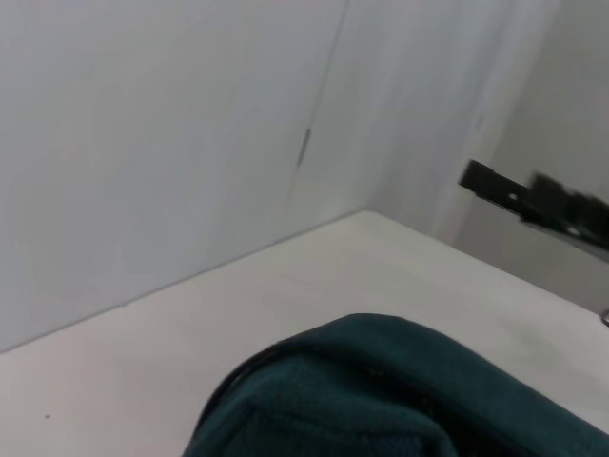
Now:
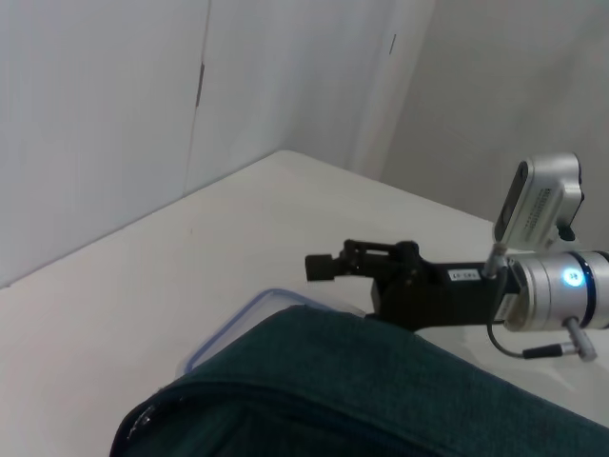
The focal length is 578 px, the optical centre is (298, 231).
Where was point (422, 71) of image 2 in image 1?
[505, 148]
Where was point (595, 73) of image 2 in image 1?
out of view
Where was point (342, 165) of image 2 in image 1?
[418, 230]
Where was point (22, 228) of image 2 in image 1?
[146, 256]
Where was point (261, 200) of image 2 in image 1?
[343, 255]
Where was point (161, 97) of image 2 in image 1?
[270, 155]
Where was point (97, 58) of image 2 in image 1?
[227, 120]
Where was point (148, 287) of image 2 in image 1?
[241, 321]
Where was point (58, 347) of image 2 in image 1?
[165, 363]
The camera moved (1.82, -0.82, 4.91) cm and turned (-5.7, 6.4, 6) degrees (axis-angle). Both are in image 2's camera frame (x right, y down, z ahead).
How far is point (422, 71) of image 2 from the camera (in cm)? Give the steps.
In image 1: (505, 148)
Lens distortion: small
Without the rotation = (505, 148) rotated by (5.7, -6.4, -6) degrees = (426, 74)
Shift in x = 426 − 422 = 4 px, too small to triangulate
Estimated depth ≈ 148.5 cm
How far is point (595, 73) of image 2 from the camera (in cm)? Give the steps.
In image 1: out of view, so can't triangulate
Estimated depth ≈ 133.2 cm
